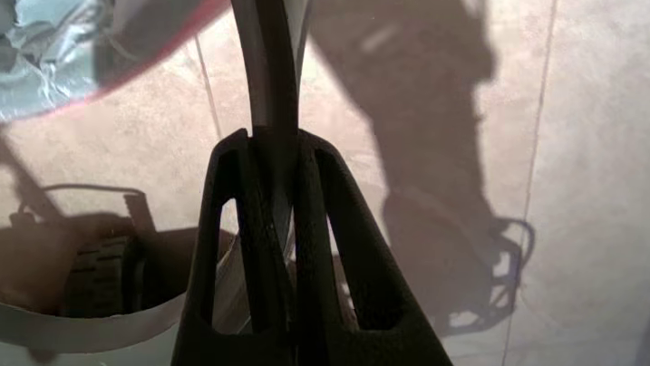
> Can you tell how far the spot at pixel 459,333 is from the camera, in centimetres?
79.9
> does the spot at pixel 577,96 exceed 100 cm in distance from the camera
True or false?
False
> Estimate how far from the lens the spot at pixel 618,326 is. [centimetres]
82.2
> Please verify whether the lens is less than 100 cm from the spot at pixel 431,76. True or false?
True
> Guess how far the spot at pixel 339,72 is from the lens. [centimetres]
54.1
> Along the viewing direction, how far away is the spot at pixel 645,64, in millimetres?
580
